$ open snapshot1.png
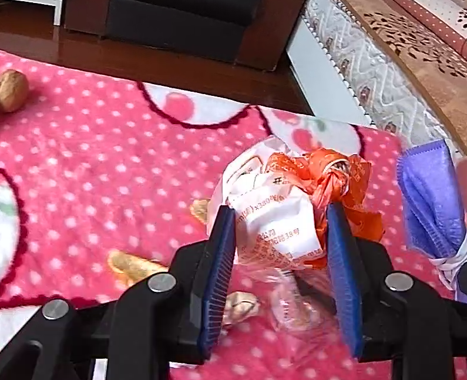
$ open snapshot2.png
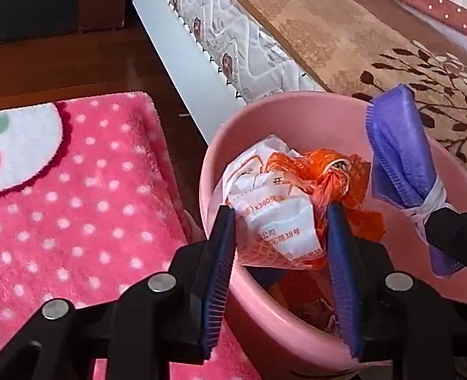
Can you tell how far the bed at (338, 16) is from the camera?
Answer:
Approximately 47.1 centimeters.
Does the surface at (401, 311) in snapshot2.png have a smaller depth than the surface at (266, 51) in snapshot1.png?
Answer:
Yes.
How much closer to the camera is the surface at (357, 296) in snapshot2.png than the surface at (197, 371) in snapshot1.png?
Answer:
11.4 centimeters.
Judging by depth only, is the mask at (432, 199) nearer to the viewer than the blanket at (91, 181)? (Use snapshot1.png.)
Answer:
Yes.
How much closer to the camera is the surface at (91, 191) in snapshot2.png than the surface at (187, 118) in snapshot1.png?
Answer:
10.6 centimeters.
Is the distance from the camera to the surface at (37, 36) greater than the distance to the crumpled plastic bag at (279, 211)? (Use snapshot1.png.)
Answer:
Yes.
